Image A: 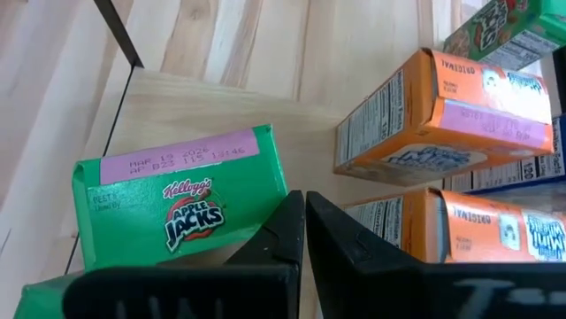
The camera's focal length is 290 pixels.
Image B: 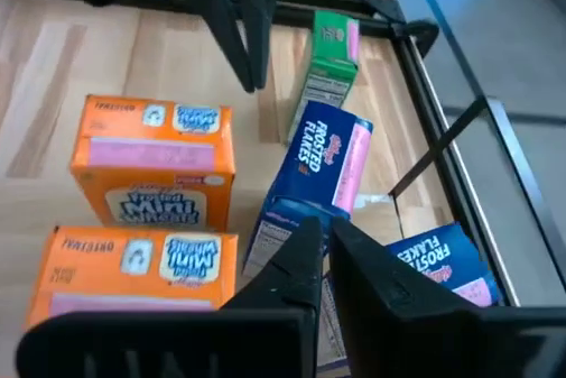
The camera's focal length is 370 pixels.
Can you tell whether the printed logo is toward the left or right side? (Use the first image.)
right
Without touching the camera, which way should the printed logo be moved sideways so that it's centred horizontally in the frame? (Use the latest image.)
right
